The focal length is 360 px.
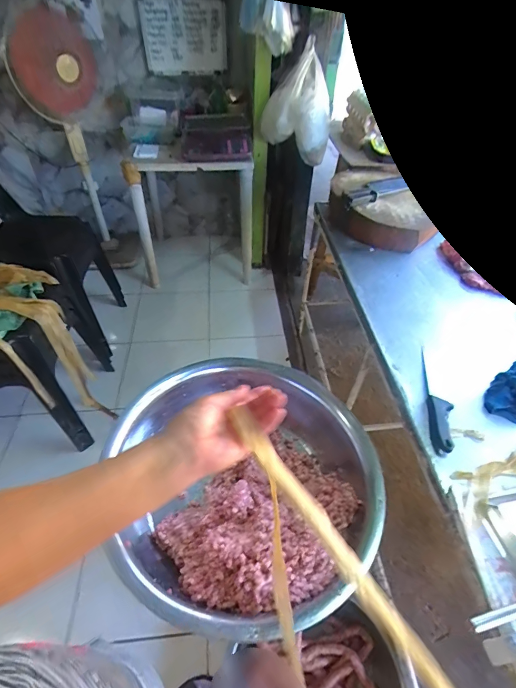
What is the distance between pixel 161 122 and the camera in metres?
1.818

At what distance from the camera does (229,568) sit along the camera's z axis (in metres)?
0.690

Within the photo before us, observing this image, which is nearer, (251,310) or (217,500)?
(217,500)

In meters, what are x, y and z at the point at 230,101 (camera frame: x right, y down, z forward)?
(-0.142, -1.242, 1.860)

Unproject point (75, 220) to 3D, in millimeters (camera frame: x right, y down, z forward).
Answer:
(-825, -556, 1632)

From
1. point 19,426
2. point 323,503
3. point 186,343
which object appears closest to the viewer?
point 323,503

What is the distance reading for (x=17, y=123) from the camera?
182.0cm

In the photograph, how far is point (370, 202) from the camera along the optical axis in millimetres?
1274

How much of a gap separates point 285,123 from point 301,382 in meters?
1.167

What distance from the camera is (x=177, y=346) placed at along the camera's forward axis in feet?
5.892

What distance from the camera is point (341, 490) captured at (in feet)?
2.694

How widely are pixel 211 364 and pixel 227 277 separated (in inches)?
50.32

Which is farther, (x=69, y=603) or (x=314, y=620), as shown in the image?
(x=69, y=603)

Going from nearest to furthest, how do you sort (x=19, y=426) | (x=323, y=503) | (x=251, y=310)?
(x=323, y=503), (x=19, y=426), (x=251, y=310)

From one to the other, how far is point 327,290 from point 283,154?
0.799 meters

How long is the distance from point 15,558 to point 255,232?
1986mm

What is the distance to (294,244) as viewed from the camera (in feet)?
7.104

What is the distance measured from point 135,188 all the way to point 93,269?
0.551m

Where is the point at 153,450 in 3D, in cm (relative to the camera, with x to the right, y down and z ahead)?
(-10.2, 10.4, 35.4)

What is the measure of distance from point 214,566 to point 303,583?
169mm

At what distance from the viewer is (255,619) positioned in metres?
0.617

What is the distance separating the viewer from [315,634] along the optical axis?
3.300 ft

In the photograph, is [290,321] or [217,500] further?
[290,321]
